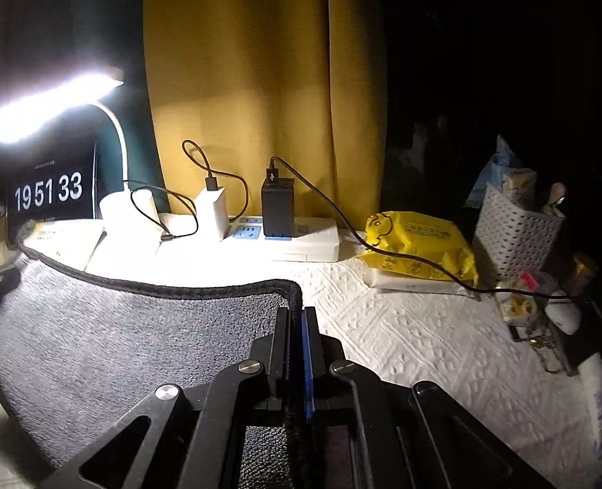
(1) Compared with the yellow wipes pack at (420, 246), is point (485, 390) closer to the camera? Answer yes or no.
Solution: yes
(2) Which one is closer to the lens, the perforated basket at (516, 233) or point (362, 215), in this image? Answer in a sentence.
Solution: For the perforated basket at (516, 233) versus point (362, 215), closer to the camera is the perforated basket at (516, 233).
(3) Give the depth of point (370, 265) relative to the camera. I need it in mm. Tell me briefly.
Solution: The distance between the lens and point (370, 265) is 276 mm.
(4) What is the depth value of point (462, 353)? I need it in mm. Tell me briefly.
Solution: Point (462, 353) has a depth from the camera of 216 mm.
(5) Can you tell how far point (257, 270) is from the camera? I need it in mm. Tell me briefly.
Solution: Measured from the camera, point (257, 270) is 323 mm away.
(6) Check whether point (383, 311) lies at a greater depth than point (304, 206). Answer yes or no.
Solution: no
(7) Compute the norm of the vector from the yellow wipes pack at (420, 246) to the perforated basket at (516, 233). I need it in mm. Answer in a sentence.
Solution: The perforated basket at (516, 233) lies at a distance from the yellow wipes pack at (420, 246) of about 133 mm.
